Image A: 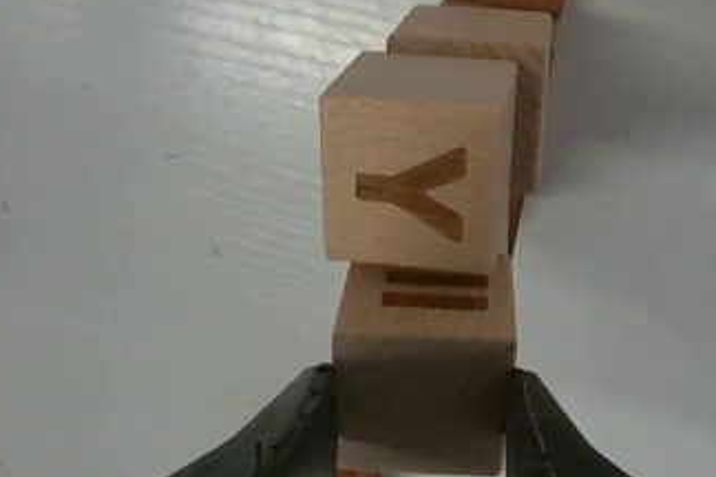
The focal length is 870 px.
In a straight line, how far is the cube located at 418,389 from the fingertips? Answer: 0.1 inches.
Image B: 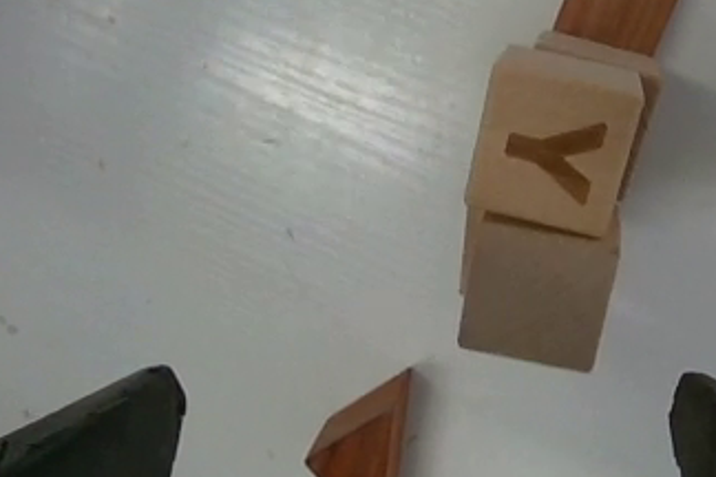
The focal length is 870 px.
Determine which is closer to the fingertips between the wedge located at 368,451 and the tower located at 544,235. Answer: The tower.
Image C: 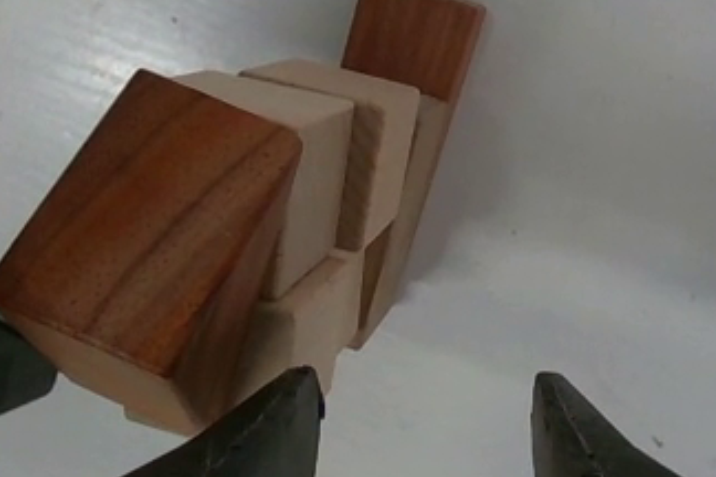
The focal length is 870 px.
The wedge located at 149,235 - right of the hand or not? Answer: No.
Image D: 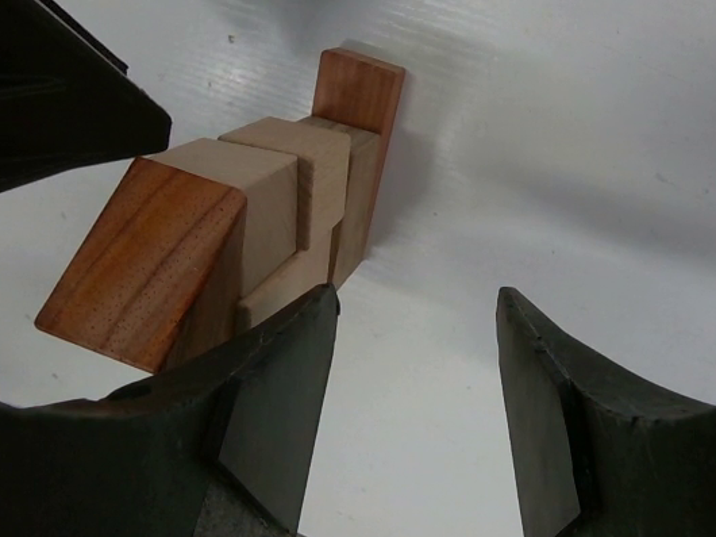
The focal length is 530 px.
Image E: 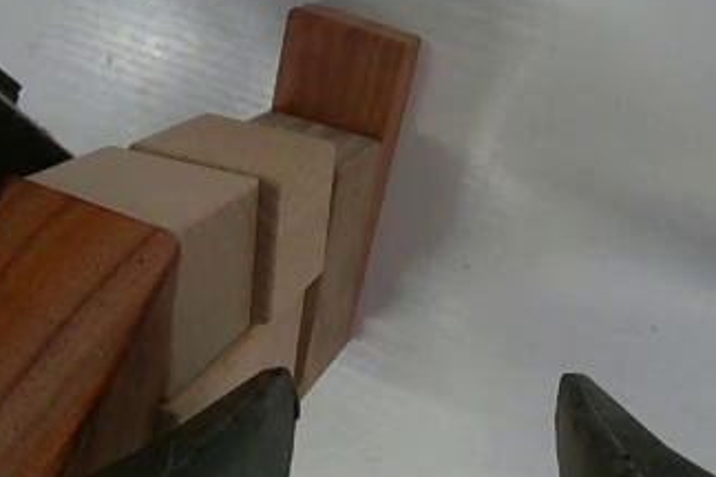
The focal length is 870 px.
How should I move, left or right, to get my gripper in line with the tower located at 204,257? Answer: Left.
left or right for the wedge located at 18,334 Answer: Left.
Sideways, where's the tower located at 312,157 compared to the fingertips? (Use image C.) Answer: 0.7 inches left.
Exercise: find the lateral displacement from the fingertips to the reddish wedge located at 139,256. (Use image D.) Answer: 2.3 inches left.
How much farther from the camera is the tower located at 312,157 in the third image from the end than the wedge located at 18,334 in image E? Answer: 0.8 inches.
